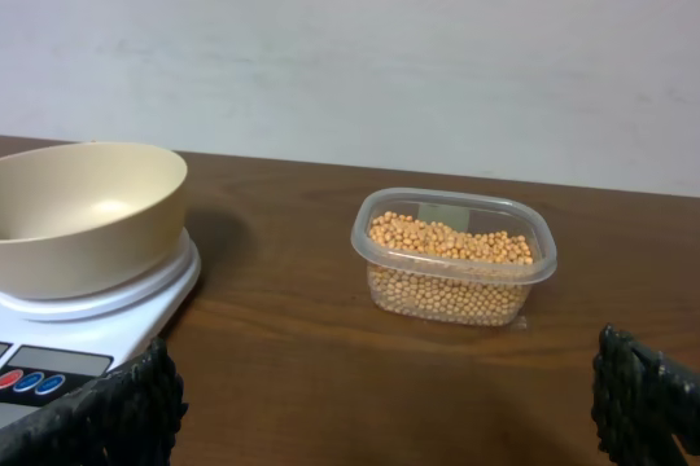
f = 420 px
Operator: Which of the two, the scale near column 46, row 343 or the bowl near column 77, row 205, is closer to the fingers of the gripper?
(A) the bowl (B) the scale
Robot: (B) the scale
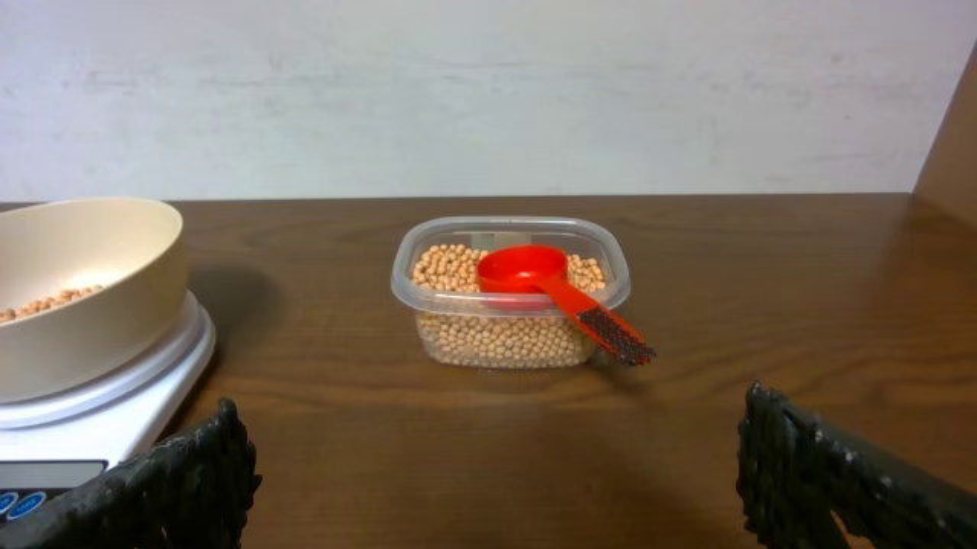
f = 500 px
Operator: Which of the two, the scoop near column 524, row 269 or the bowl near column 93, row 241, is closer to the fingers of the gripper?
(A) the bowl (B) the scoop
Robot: (B) the scoop
